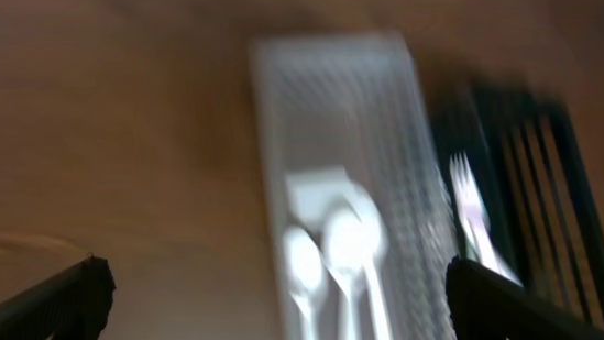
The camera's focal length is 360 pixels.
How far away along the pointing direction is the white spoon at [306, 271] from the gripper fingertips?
Approx. 0.173 m.

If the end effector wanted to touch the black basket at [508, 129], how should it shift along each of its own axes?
Move the gripper 0.224 m right, 0.058 m down and 0.244 m forward.

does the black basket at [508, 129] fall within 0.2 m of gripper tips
No

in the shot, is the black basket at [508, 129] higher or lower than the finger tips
The black basket at [508, 129] is higher in the shot.

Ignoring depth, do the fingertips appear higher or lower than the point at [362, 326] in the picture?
The fingertips are higher in the picture.

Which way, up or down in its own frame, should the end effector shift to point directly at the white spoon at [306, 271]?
To aim directly at the white spoon at [306, 271], the end effector must shift, in its own frame, down.

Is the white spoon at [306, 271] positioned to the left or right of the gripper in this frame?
The white spoon at [306, 271]? right.

